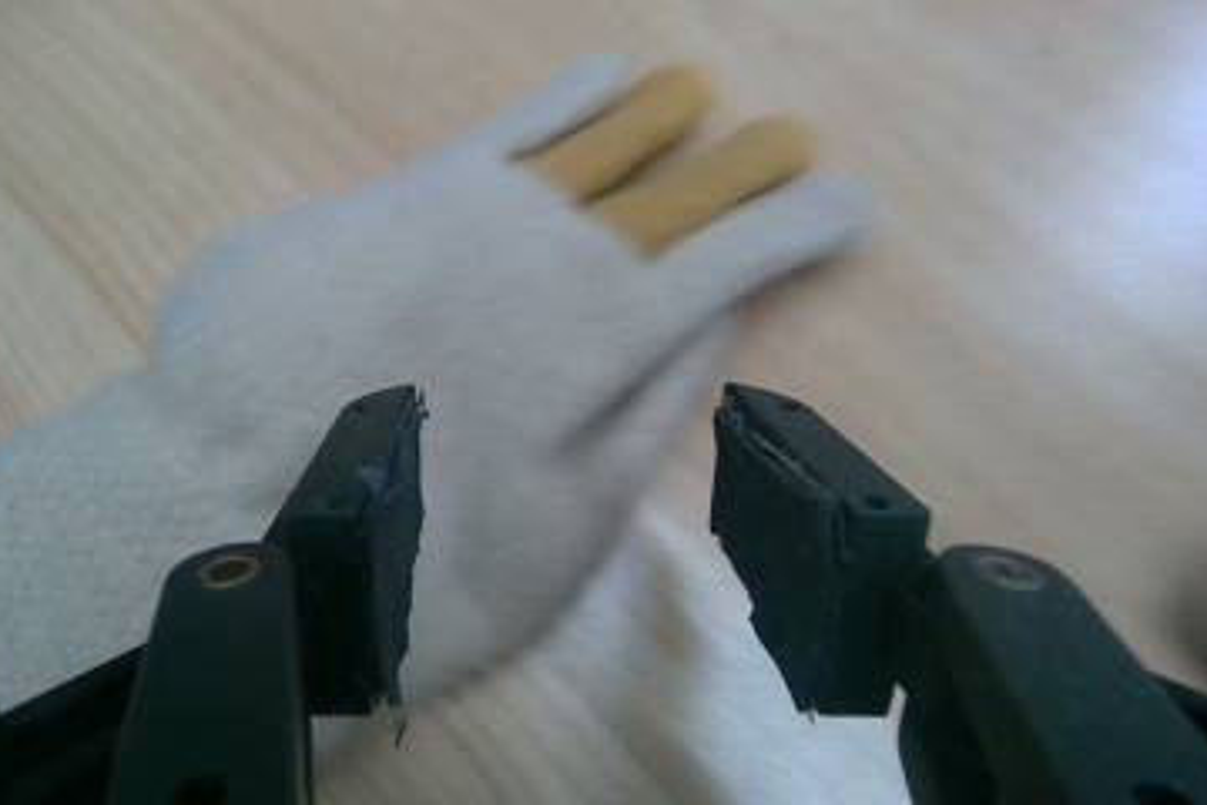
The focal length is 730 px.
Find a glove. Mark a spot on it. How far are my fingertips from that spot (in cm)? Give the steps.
Where the fingertips would meet: at (566, 444), depth ≈ 11.2 cm
Glove: at (471, 280), depth ≈ 13.5 cm
Ahead = object depth - fingertip depth = 13.5 - 11.2 = 2.3 cm
Right of the fingertips ≈ -1.6 cm
Down from the fingertips ≈ -2.9 cm
Total distance = sqrt(ahead^2 + right^2 + down^2) = sqrt(2.3^2 + (-1.6)^2 + (-2.9)^2) = 4.0 cm
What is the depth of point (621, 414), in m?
0.142
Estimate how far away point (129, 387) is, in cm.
14.0
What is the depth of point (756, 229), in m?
0.150
